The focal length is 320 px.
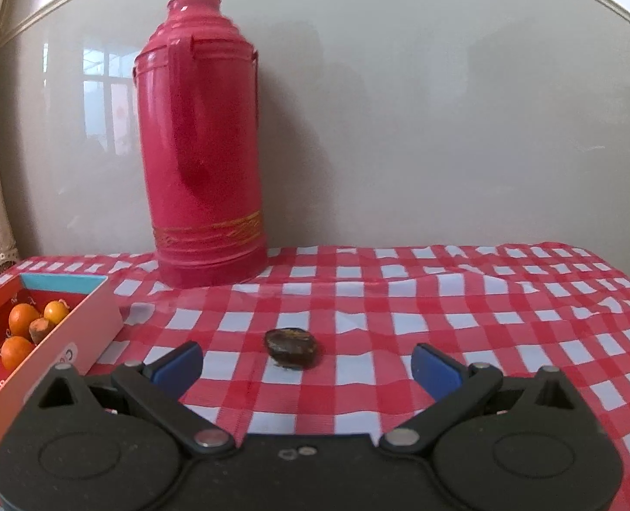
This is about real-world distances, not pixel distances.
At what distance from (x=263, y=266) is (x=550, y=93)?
54.9 centimetres

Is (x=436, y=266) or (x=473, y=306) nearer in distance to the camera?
(x=473, y=306)

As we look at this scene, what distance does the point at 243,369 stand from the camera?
0.242 meters

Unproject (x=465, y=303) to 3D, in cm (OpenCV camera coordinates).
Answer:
(16.0, 4.9, 31.4)

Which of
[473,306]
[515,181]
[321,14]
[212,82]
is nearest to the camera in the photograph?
[212,82]

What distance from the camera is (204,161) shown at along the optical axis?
12.13 inches

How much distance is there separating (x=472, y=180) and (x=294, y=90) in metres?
0.300

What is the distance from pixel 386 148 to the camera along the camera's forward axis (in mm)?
445

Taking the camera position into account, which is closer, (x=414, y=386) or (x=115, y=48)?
(x=414, y=386)

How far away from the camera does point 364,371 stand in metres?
0.237

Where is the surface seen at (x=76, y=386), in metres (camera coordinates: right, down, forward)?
(-0.062, 0.034, 0.062)

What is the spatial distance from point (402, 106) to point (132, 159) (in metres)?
0.433

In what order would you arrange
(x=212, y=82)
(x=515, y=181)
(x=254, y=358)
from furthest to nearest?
(x=515, y=181) > (x=212, y=82) > (x=254, y=358)

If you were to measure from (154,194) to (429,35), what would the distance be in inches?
17.27

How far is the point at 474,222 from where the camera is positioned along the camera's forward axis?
0.476 meters

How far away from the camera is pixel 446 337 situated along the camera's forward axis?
269 mm

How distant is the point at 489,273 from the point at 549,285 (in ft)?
0.293

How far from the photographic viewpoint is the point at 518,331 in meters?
0.263

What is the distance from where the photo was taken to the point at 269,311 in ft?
1.057

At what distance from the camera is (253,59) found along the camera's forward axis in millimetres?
327

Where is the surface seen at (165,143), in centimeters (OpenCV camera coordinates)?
(-15.5, -11.9, 30.0)

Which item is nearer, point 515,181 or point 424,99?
point 424,99

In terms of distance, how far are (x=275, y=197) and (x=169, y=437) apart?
0.444 metres
